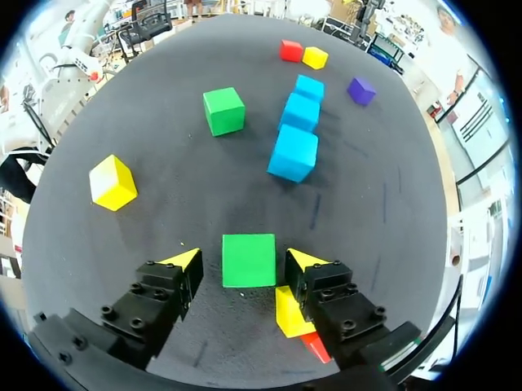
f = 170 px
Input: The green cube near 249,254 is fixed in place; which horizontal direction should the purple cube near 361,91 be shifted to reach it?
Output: left
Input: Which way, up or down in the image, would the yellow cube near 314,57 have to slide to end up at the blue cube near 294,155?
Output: down
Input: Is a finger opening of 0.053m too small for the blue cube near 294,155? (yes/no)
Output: no
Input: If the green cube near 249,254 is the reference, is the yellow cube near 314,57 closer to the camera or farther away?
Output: farther
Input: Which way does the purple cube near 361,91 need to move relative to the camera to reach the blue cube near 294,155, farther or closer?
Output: closer
